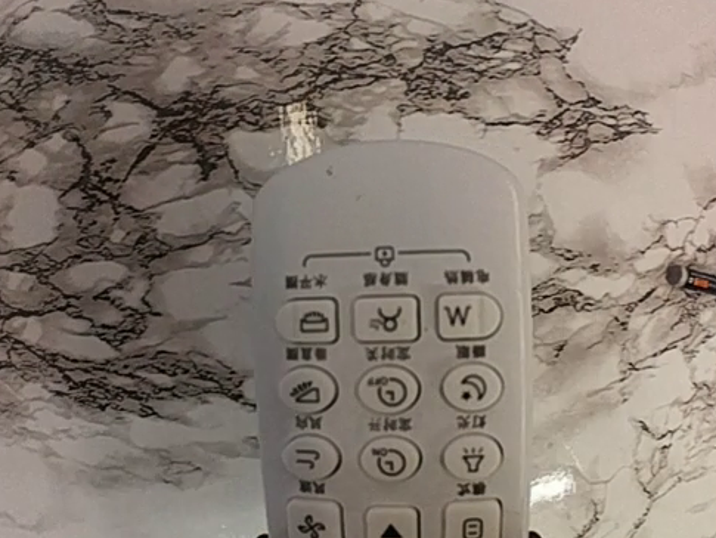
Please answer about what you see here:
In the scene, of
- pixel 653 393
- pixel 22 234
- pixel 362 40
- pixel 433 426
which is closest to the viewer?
pixel 433 426

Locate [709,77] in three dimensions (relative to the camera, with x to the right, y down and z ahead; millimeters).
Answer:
(185, -106, 208)

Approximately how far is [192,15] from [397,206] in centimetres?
12.9

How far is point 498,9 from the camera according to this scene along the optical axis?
18.0 centimetres

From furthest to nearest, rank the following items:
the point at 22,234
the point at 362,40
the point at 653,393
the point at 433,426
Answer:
the point at 653,393
the point at 362,40
the point at 22,234
the point at 433,426

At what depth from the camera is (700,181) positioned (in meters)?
0.202

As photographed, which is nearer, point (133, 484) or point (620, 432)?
point (133, 484)

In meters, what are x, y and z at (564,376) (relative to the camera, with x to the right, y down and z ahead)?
(0.081, 0.041, 0.180)

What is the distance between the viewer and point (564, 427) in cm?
18.0

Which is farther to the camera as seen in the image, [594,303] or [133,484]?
[594,303]

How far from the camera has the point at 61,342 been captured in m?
0.144

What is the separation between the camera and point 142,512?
0.146 meters

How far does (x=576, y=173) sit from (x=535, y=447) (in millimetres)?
110

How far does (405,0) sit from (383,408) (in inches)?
6.22

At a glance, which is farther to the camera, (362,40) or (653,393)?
(653,393)

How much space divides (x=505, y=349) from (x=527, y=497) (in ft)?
0.083

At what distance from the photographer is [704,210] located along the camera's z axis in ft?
0.661

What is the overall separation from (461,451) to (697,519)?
229mm

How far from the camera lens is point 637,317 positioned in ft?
0.620

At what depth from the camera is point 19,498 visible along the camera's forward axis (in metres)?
0.137

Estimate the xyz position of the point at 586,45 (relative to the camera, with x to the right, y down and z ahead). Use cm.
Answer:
(9.9, -10.1, 18.9)

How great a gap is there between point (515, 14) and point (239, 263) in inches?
5.83

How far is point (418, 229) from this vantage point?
0.078 metres
